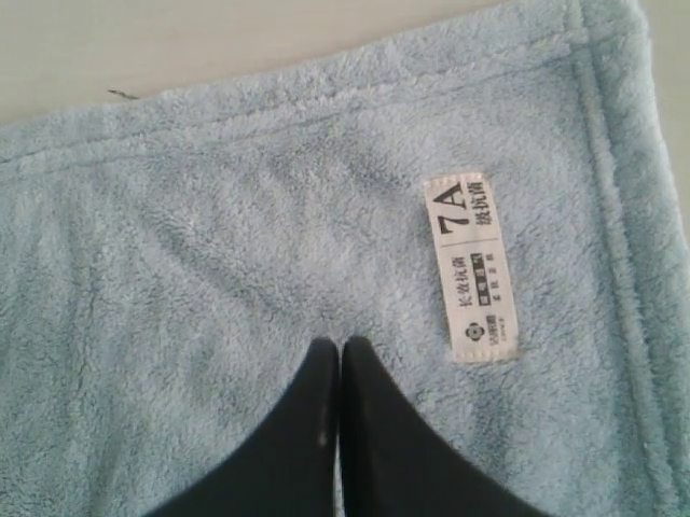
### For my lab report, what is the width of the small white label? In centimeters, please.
2.0

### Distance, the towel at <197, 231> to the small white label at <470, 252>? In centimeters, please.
9.3

